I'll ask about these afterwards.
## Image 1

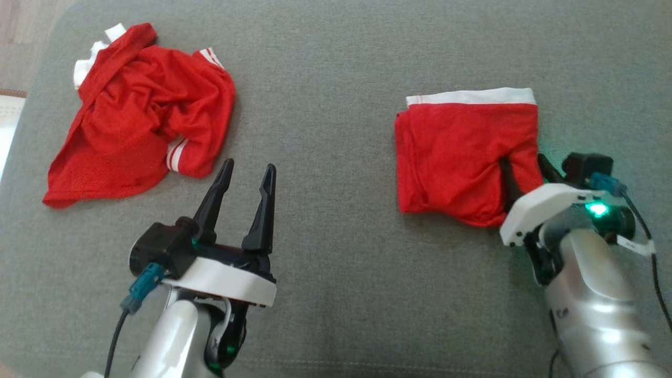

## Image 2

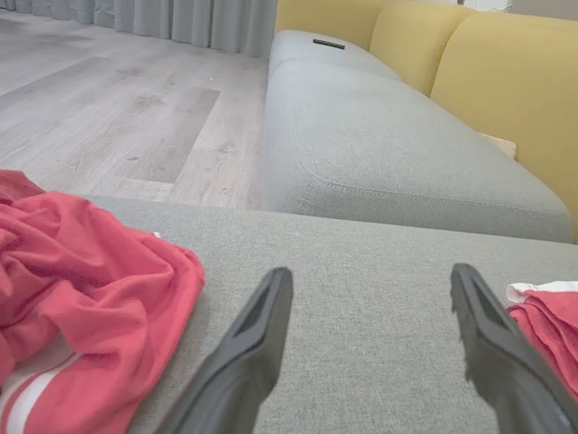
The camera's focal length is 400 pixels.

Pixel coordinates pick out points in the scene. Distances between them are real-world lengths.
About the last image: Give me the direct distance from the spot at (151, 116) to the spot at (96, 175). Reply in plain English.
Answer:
It's about 60 cm.
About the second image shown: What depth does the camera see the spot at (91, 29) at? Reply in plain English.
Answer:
330 cm, roughly.
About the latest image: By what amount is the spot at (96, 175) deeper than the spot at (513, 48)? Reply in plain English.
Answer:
20 cm behind.
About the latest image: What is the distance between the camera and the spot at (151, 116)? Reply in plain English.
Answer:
It's roughly 177 cm from the lens.
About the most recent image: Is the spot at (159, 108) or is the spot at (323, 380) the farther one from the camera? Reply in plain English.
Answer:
The spot at (159, 108) is further away.
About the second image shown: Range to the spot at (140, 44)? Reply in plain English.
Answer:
Approximately 307 cm.
